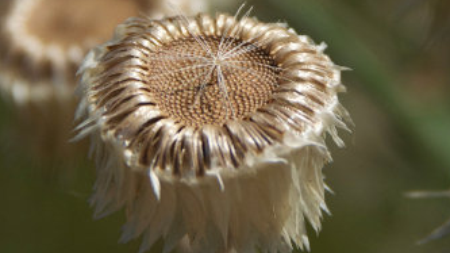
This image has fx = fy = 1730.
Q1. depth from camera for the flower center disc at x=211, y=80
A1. 0.095 m

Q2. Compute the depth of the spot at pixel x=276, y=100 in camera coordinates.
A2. 0.094 m

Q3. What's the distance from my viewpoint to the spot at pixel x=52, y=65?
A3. 0.119 m

